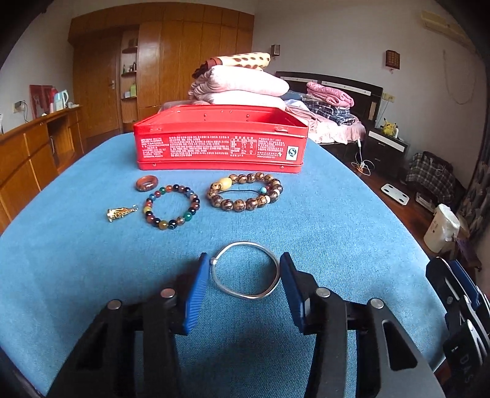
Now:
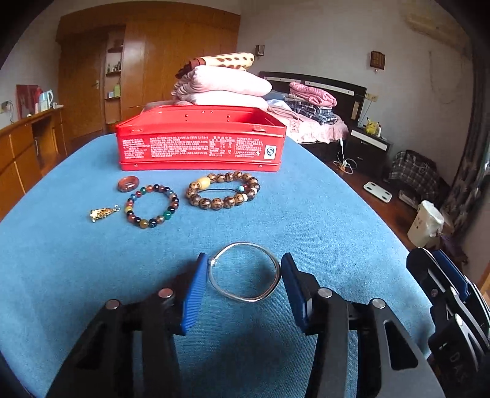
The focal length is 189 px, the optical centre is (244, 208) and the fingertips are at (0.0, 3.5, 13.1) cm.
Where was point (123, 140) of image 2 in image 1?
[141, 139]
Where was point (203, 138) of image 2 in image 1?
[224, 138]
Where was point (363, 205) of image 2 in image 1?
[385, 208]
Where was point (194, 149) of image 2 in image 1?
[214, 149]
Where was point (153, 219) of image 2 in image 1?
[172, 220]
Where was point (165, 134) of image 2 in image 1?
[185, 133]
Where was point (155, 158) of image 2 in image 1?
[174, 157]
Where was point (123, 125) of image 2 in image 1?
[141, 123]
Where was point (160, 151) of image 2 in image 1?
[180, 151]
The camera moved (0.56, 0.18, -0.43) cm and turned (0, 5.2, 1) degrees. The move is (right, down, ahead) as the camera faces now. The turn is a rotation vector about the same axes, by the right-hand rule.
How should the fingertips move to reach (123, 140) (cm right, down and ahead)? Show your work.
In image 1: (141, 139)
Lens distortion: too large to triangulate
Depth by eye ~ 20.7 cm
Right of the camera ~ -16.7 cm
Down from the camera ~ -9.3 cm
Offset = (right, down, depth) - fingertips = (-16.7, -9.3, 20.7) - (0.0, 3.5, 13.1) = (-16.7, -12.8, 7.6) cm
Between the fingers? no
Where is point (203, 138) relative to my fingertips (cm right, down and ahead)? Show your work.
In image 1: (224, 138)
Lens distortion: small
With the camera's turn undone = (224, 138) rotated by (0, -5.2, -1) degrees = (205, 138)
Shift in x = 205 - 203 = 2 px, too small to triangulate
Depth by eye ~ 22.6 cm
Right of the camera ~ -5.3 cm
Down from the camera ~ -9.0 cm
Offset = (right, down, depth) - fingertips = (-5.3, -9.0, 22.6) - (0.0, 3.5, 13.1) = (-5.3, -12.5, 9.5) cm
Between the fingers? no
